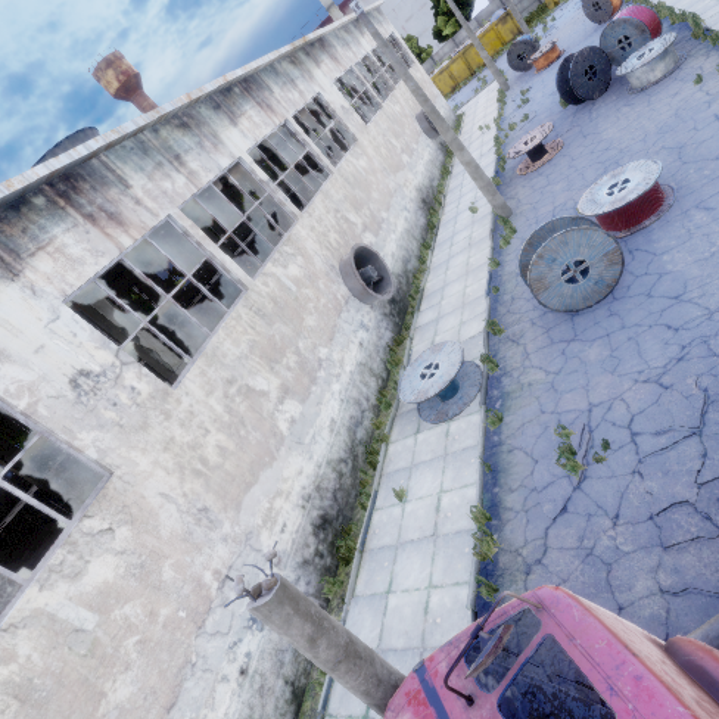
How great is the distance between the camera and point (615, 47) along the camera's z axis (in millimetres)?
18919

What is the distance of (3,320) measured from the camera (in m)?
7.89

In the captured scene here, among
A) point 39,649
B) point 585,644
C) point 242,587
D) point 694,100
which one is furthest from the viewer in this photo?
point 694,100

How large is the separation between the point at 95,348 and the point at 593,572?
9196 millimetres

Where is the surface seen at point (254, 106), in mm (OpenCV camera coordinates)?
(-3643, -8782, 15776)

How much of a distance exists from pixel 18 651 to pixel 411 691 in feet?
18.2

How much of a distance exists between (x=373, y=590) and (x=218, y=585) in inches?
122

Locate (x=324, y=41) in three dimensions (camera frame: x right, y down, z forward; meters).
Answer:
(-1.73, -15.97, 22.62)

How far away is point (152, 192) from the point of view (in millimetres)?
11171

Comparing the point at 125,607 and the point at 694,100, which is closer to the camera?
the point at 125,607

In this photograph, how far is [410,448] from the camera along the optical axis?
40.2 feet

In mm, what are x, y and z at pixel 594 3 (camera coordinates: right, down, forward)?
(13637, -20672, 25939)

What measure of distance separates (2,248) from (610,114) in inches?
783

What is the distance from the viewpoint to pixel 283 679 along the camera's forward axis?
924 centimetres

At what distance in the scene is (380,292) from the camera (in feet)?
55.7

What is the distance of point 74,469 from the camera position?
80.6ft

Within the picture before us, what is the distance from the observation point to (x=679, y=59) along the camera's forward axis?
645 inches

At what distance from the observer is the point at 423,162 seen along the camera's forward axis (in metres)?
26.3

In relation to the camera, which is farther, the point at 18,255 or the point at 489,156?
the point at 489,156

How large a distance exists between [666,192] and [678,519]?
8.94 meters

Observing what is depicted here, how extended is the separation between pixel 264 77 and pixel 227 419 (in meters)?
13.6

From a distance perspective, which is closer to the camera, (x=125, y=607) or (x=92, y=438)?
(x=125, y=607)

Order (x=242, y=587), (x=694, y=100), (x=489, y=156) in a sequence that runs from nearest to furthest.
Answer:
(x=242, y=587), (x=694, y=100), (x=489, y=156)
